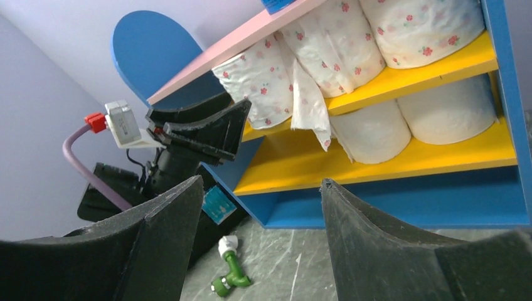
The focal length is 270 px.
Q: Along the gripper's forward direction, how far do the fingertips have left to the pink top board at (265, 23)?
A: 24.6cm.
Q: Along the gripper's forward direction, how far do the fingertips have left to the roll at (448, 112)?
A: 17.8cm.
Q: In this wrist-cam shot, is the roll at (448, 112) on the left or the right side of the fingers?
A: Right.
